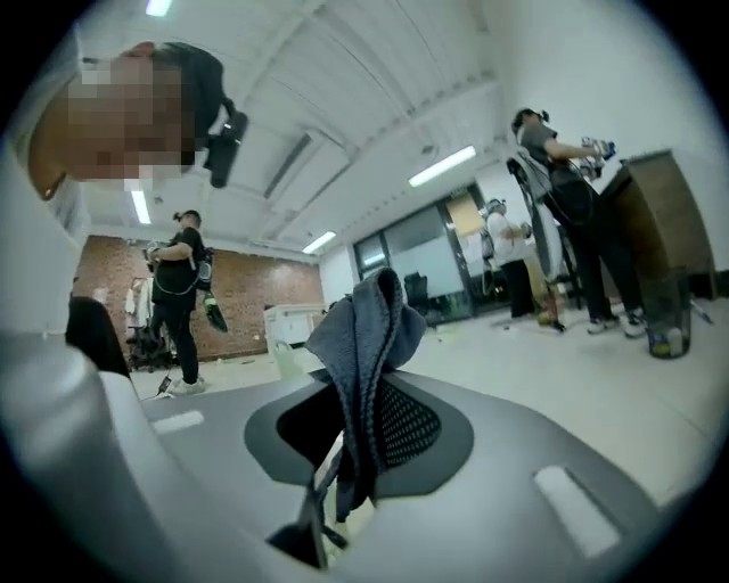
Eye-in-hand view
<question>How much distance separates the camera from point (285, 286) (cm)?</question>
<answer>433.6 cm</answer>
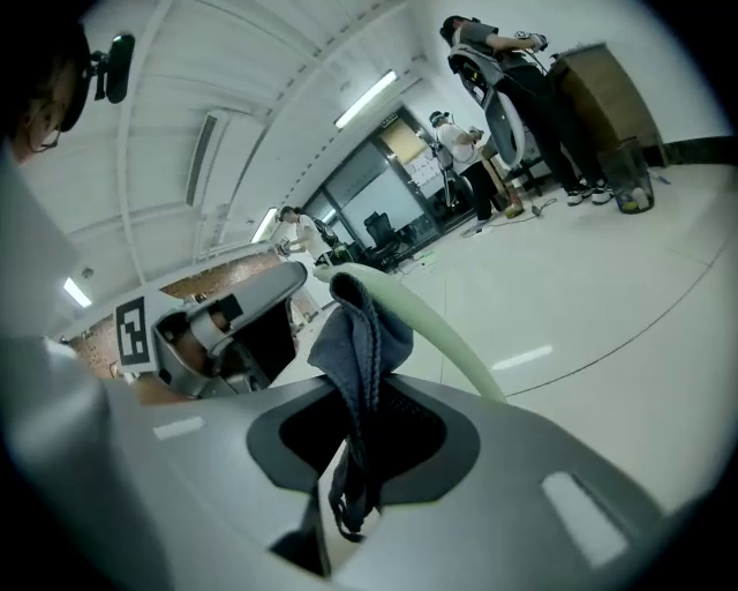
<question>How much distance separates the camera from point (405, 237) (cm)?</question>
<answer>356.6 cm</answer>
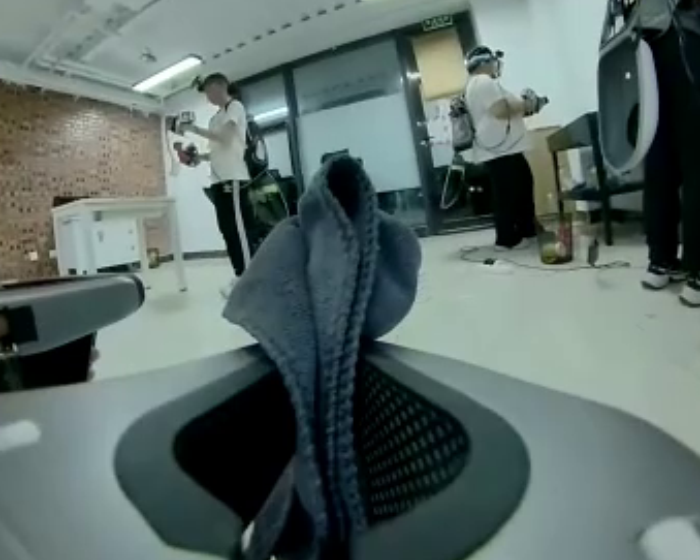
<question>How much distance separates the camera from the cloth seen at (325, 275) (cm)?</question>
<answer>10.3 cm</answer>
